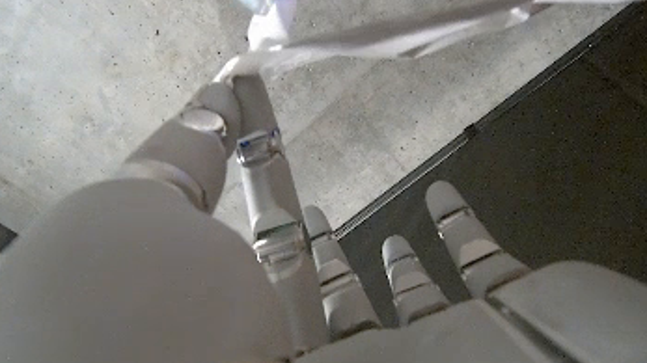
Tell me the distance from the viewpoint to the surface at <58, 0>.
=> around 33.3 in
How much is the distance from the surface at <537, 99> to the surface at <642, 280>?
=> around 16.2 in
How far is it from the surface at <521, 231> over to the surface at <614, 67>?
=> around 11.8 in
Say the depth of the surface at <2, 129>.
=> around 39.5 in
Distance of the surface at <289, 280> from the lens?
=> around 4.6 in
